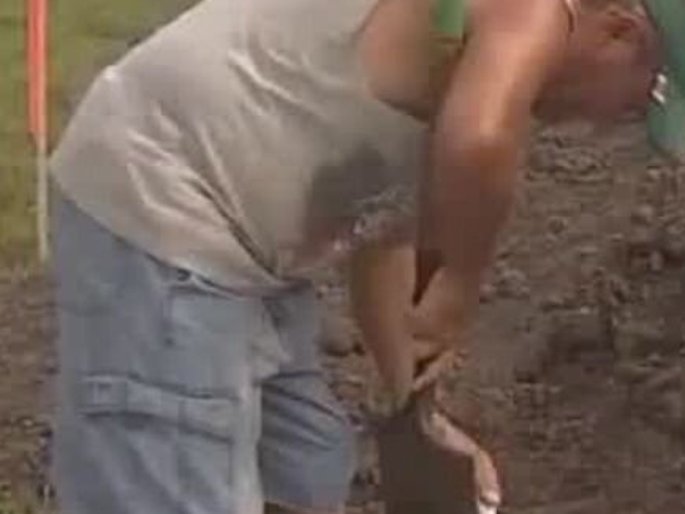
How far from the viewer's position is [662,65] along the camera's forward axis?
3436 mm

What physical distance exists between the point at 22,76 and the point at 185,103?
5.48m

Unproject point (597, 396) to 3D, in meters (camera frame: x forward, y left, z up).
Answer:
(5.51, -0.48, -0.26)

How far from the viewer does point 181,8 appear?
33.4 feet

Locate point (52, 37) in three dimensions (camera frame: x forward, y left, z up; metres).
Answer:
(9.69, 0.95, 0.72)

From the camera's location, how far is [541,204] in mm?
6478

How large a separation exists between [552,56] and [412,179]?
13.5 inches

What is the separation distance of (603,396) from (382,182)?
1987mm

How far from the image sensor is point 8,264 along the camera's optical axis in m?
6.75

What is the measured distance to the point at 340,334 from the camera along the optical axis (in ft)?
19.1

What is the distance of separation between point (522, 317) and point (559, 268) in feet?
0.72

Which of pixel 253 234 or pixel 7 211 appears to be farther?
pixel 7 211

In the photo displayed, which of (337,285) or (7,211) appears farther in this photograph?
(7,211)

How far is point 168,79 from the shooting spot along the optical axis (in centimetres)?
358

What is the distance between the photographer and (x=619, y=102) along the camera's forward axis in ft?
11.2

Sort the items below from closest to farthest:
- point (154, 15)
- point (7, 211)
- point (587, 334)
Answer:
point (587, 334) → point (7, 211) → point (154, 15)

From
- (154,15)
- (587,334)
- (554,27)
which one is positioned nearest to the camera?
(554,27)

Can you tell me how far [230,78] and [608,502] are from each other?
176 cm

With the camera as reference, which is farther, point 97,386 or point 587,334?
point 587,334

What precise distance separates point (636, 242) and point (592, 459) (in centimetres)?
81

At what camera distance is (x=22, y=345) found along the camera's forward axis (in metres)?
6.03

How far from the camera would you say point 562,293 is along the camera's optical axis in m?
5.95

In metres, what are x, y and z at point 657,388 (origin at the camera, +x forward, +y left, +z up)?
(5.39, -0.58, -0.24)
